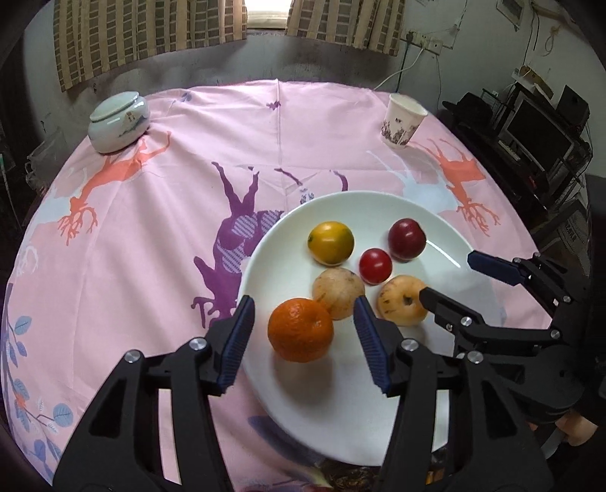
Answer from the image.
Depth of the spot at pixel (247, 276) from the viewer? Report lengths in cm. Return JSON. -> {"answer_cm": 16.9}
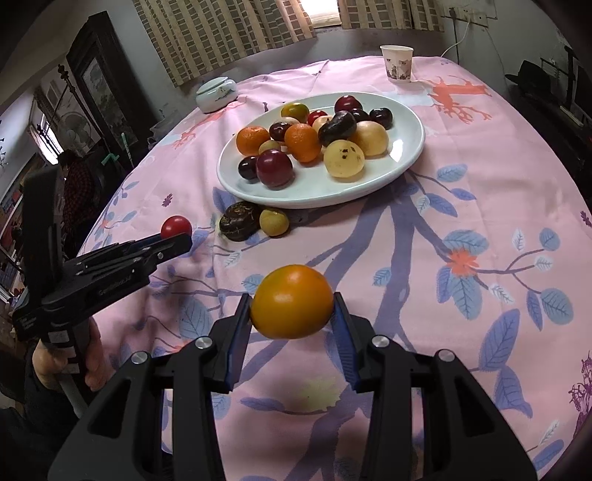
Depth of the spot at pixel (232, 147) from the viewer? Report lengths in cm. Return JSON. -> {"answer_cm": 29.4}
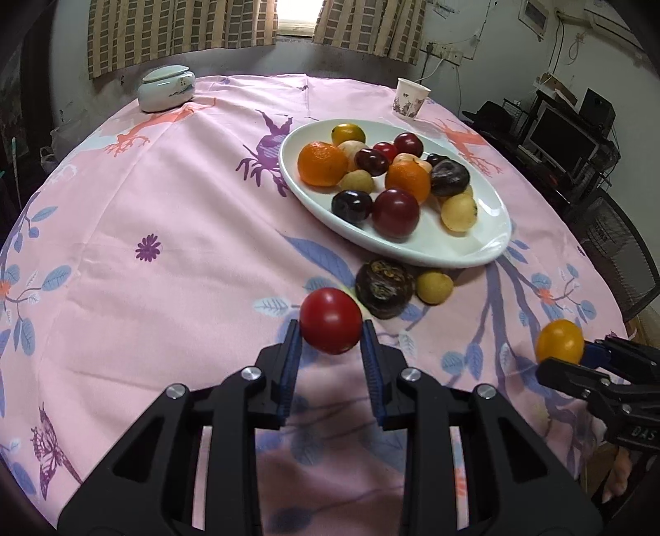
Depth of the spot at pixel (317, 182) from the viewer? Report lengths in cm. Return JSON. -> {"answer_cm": 21.9}
